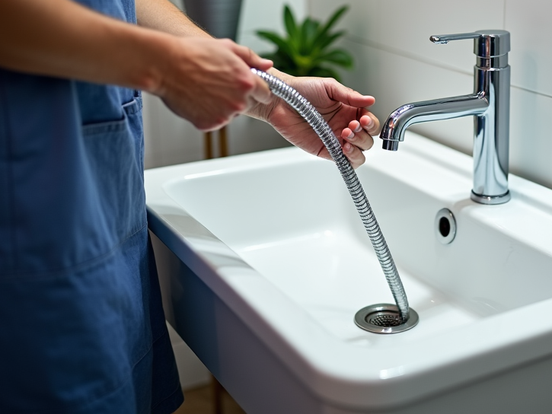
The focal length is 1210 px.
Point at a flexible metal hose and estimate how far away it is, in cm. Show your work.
Pixel: (348, 181)
Edge pixels: (254, 68), (409, 312)
Apparent size = sqrt((409 - 254)^2 + (312 - 68)^2) = 289 px
Real size ≈ 29.1 cm
Distance from the camera = focal length * real size / apparent size = 1210 * 29.1 / 289 = 121.8 cm
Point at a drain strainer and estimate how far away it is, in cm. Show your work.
Pixel: (384, 319)
Edge pixels: (355, 317), (416, 320)
Apparent size = sqrt((416 - 355)^2 + (320 - 317)^2) = 61 px
Real size ≈ 6.7 cm
Distance from the camera = focal length * real size / apparent size = 1210 * 6.7 / 61 = 132.9 cm
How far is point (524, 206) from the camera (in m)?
1.316
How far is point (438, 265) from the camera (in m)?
1.363
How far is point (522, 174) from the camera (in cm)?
141.7
